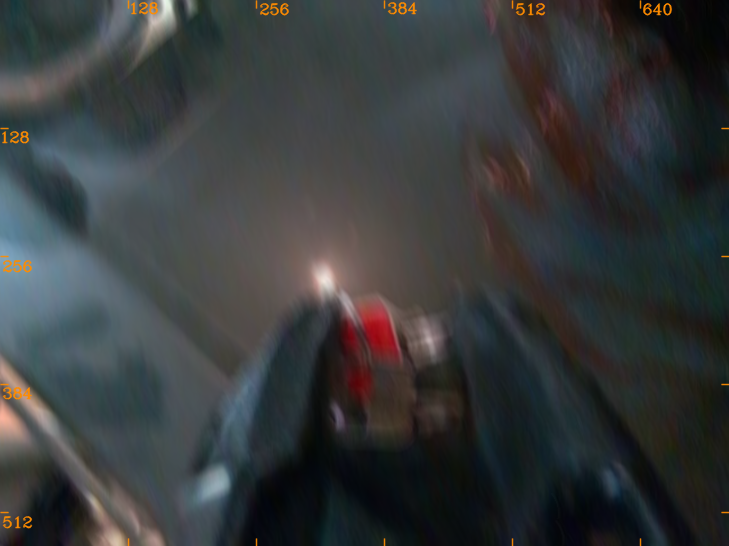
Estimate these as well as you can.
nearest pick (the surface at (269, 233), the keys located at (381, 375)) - The keys located at (381, 375).
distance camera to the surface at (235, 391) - 71 mm.
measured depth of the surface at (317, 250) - 125 mm.
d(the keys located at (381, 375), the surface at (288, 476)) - 45 mm.
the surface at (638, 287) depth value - 112 mm.
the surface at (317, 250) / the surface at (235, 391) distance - 59 mm.
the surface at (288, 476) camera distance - 60 mm.
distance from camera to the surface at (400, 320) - 112 mm.
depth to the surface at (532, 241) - 120 mm.
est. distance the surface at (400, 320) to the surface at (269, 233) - 45 mm.
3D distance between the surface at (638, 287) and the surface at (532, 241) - 27 mm.
